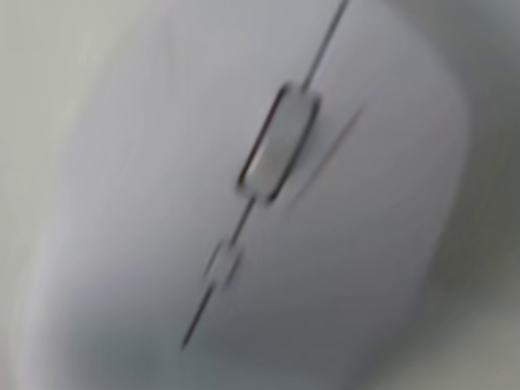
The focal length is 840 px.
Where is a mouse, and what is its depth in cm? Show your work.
Pixel: (260, 174)
Endpoints: (55, 178), (416, 304)
Apparent size = √((416 - 55)² + (304 - 178)²) = 382 px
True size ≈ 6.0 cm
Distance = focal length · true size / apparent size = 840 · 6.0 / 382 = 13.2 cm
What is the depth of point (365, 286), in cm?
12.9
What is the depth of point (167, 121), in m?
0.127
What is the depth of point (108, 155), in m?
0.130
